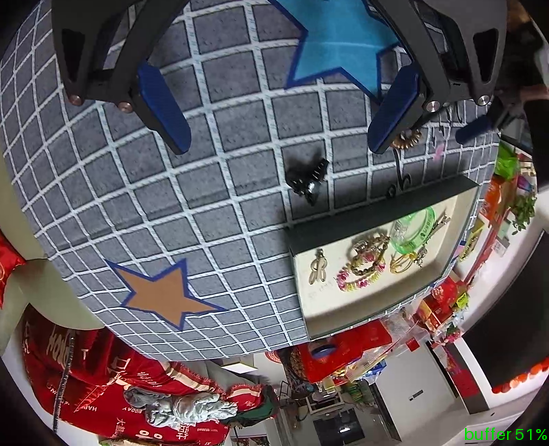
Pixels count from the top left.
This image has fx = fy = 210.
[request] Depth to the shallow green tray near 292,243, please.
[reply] Approximately 0.186 meters
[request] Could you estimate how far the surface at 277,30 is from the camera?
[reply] Approximately 0.110 meters
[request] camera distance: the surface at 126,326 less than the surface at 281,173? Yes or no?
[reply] No
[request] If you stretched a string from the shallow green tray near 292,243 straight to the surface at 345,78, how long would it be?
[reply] Approximately 0.148 meters
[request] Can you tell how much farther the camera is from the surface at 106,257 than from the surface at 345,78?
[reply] Approximately 0.033 meters
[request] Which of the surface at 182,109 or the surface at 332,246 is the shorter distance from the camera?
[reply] The surface at 182,109
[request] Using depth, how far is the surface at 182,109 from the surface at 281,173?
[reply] Approximately 0.094 meters
